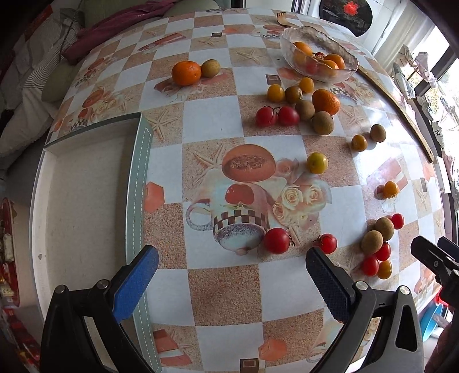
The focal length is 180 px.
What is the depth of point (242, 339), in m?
0.13
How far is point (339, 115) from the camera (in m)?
0.19
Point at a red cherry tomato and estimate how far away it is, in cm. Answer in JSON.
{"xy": [276, 240], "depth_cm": 14.0}
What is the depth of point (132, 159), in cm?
13.7
